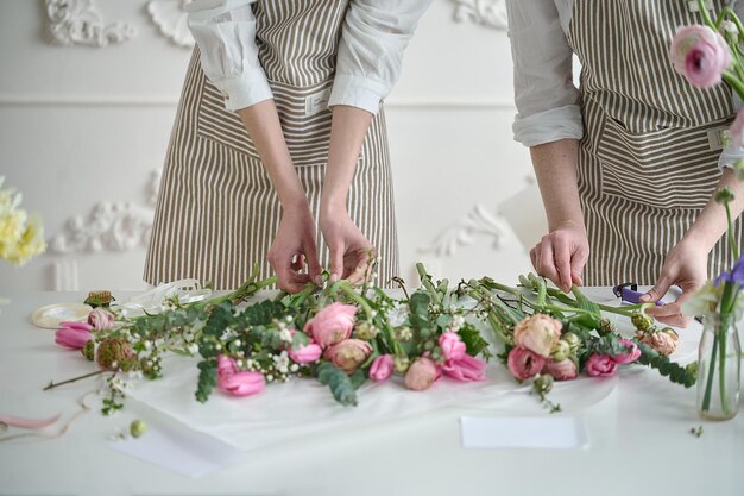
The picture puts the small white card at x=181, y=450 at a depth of 1.9 m.
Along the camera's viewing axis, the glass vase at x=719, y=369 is 2.0 m out.
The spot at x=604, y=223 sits 2.9 m from the camera.
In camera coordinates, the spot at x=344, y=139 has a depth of 2.8 m.
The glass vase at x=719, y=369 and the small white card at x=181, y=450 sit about 0.8 m from each other.
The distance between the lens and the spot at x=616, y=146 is 2.8 m.
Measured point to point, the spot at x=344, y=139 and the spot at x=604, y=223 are 0.6 m apart.
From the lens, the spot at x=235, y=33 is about 2.8 m away.
